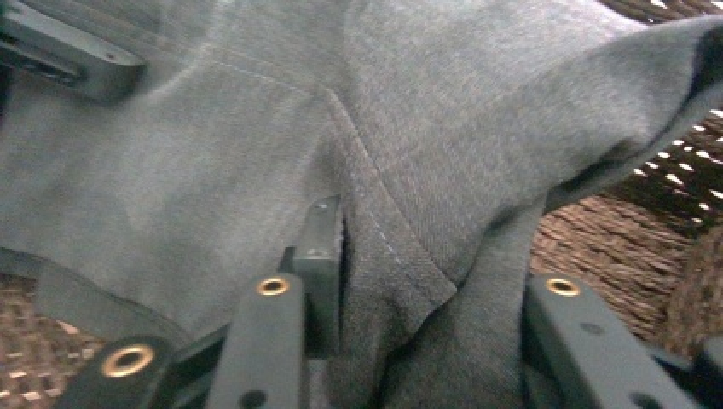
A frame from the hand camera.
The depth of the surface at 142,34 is fourteen centimetres.
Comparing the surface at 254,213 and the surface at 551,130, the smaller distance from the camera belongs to the surface at 551,130.
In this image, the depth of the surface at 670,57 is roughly six centimetres.
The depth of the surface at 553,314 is six centimetres.
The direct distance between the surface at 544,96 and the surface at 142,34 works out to fourteen centimetres.
